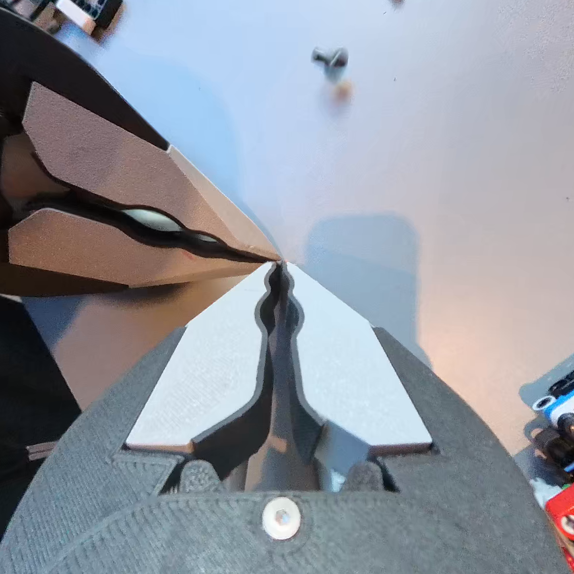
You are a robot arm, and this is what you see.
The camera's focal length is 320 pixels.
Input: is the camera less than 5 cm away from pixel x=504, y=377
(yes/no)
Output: No.
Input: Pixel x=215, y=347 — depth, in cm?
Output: Depth: 8.7 cm.
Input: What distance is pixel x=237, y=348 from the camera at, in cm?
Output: It's roughly 8.7 cm from the lens.
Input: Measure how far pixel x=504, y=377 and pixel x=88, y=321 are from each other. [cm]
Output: Estimated: 21.7 cm.
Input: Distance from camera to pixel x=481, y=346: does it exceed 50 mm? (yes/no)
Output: Yes.
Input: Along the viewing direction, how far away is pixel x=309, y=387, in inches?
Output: It's about 3.0 in away.
